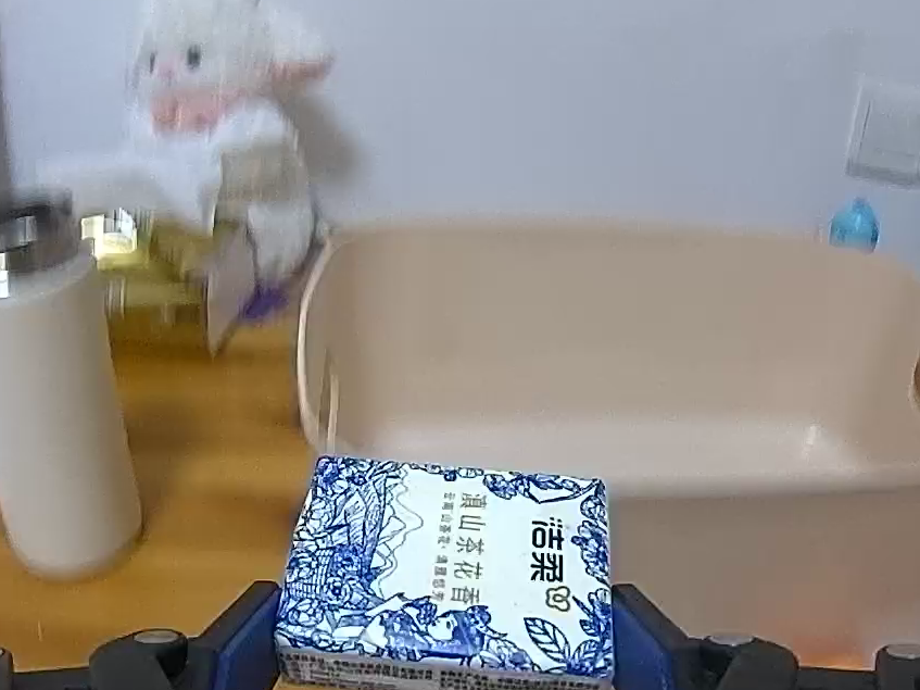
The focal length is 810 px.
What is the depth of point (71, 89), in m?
0.58
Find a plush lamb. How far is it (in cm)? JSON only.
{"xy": [213, 140], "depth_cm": 49.4}
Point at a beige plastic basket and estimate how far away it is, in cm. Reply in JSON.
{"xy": [798, 371], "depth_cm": 40.0}
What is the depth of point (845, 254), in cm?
36.9
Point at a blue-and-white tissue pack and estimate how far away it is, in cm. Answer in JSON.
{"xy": [424, 581], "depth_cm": 13.7}
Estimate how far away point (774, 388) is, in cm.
40.6
